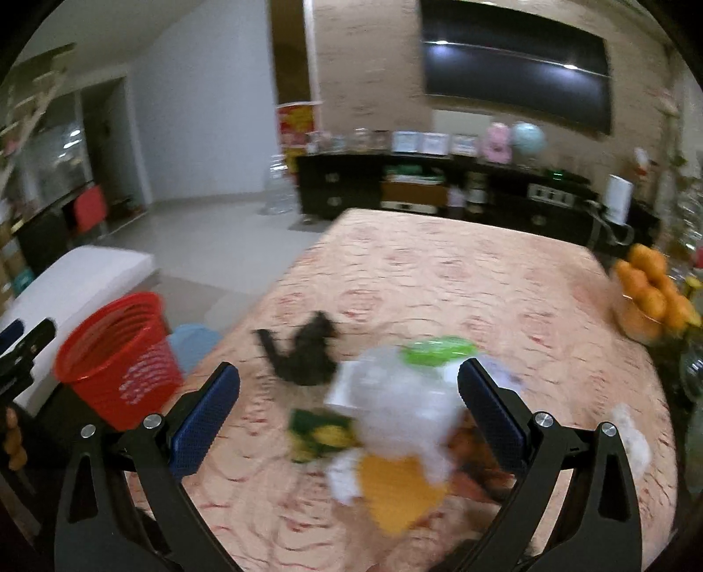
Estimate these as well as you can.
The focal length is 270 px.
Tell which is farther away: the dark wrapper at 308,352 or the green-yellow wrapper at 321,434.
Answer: the dark wrapper
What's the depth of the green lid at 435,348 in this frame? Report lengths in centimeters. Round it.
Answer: 20 centimeters
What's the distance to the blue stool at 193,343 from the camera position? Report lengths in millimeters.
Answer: 487 millimeters
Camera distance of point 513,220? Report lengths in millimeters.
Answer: 1111 millimeters
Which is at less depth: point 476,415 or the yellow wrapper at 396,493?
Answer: point 476,415
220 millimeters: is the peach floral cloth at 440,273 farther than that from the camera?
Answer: yes
